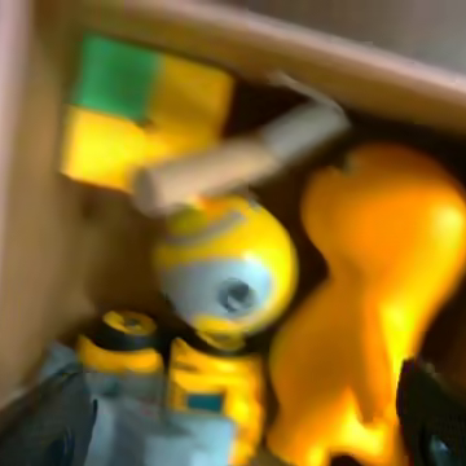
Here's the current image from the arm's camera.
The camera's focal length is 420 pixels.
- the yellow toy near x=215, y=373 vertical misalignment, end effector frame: Down 0.056 metres.
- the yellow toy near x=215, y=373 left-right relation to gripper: Left.
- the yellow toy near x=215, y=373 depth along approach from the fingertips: 0.060 metres.
